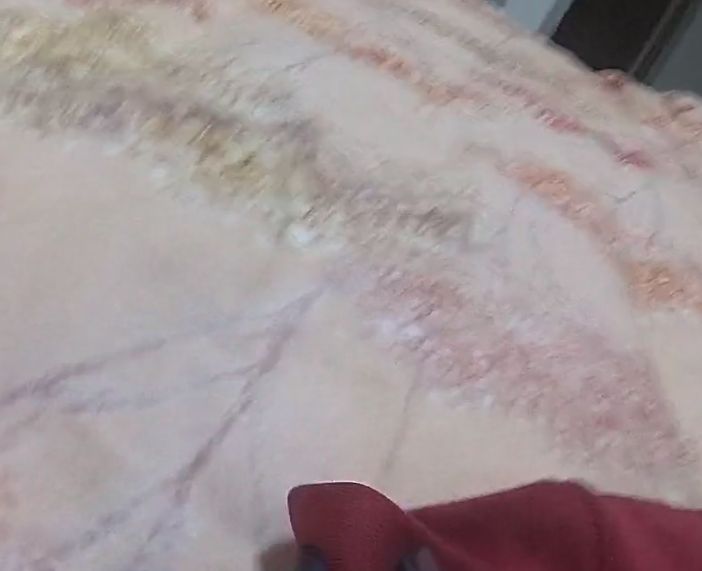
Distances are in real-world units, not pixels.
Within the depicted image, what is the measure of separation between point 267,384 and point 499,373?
10.0 cm

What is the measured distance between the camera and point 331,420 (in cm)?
20.7

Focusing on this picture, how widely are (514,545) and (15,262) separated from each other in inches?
6.84

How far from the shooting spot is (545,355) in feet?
0.928

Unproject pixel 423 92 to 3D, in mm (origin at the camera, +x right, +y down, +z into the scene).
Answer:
(60, -166, 552)

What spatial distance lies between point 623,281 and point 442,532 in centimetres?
28.5

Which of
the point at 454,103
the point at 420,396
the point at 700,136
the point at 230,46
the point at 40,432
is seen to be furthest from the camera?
the point at 700,136

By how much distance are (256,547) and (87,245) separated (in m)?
0.117

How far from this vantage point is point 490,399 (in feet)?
0.799

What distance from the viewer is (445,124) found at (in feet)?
1.642

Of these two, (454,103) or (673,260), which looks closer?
(673,260)

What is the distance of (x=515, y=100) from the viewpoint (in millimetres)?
688

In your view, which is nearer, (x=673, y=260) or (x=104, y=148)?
(x=104, y=148)

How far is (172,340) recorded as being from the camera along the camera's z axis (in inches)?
7.92

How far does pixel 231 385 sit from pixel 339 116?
0.838ft

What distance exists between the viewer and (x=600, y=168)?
610 millimetres

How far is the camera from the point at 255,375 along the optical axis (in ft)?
0.682

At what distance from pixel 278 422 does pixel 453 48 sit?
0.701 meters

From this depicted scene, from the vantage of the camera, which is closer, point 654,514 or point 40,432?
point 40,432

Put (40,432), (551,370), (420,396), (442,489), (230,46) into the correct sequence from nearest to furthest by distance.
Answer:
(40,432) → (442,489) → (420,396) → (551,370) → (230,46)

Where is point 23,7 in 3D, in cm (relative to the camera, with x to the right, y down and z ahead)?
(-21.2, -19.2, 37.5)

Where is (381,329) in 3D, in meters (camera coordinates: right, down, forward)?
(0.012, 0.017, 0.253)

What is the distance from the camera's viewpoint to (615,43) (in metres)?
3.674
